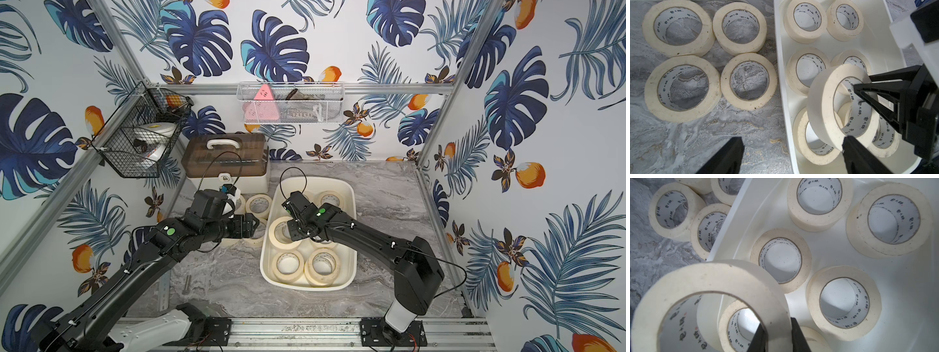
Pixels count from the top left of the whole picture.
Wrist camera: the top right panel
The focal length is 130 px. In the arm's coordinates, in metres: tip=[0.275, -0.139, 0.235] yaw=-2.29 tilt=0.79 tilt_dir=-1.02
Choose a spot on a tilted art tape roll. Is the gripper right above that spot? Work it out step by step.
Tilted art tape roll: pixel (823, 105)
Spot straight below the gripper: (764, 120)
Gap right in the image ≈ 0.073 m
Gap up in the image ≈ 0.027 m
Image right, in the arm's axes = (cos(yaw), sin(yaw)) = (cos(-2.29), sin(-2.29)) = (-0.659, -0.752)
Image up, in the arm's axes = (-sin(yaw), cos(yaw)) = (0.752, -0.659)
Move = gap right × image right + gap up × image up = 0.073 × (-0.659, -0.752) + 0.027 × (0.752, -0.659) = (-0.028, -0.073) m
Target = tip + move = (0.275, -0.139) + (-0.028, -0.073) = (0.247, -0.212) m
Length of the move = √((-0.028)² + (-0.073)²) = 0.078 m
Lined up (within 0.02 m)? 0.078 ≥ 0.02, so no
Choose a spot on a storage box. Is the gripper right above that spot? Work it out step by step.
Storage box: pixel (778, 20)
Spot straight below the gripper: (764, 120)
Gap right in the image ≈ 0.008 m
Gap up in the image ≈ 0.182 m
Image right, in the arm's axes = (cos(yaw), sin(yaw)) = (cos(-2.29), sin(-2.29)) = (-0.659, -0.752)
Image up, in the arm's axes = (-sin(yaw), cos(yaw)) = (0.752, -0.659)
Move = gap right × image right + gap up × image up = 0.008 × (-0.659, -0.752) + 0.182 × (0.752, -0.659) = (0.132, -0.126) m
Target = tip + move = (0.275, -0.139) + (0.132, -0.126) = (0.407, -0.265) m
Length of the move = √(0.132² + (-0.126)²) = 0.182 m
Lined up (within 0.02 m)? 0.182 ≥ 0.02, so no
